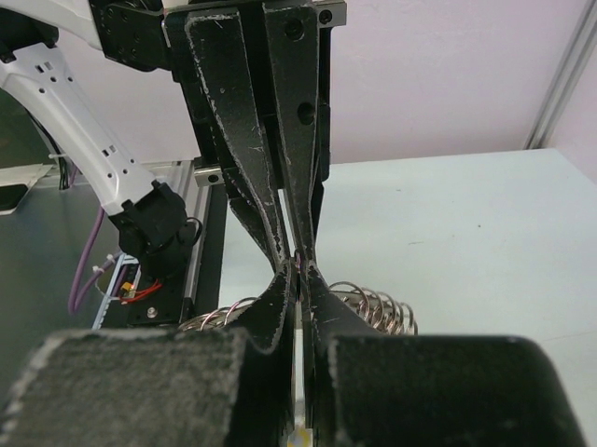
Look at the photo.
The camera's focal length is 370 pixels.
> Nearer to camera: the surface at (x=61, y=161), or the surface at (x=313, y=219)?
The surface at (x=313, y=219) is closest.
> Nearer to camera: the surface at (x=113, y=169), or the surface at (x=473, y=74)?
The surface at (x=113, y=169) is closest.
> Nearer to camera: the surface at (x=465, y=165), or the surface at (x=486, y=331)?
The surface at (x=486, y=331) is closest.
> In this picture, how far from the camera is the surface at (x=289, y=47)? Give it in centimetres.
Looks like 15.0 cm.
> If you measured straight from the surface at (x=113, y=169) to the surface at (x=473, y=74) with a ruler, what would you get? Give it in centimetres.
Estimated: 67.8 cm.
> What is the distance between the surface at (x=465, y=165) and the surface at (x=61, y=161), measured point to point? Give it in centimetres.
approx 82.5 cm
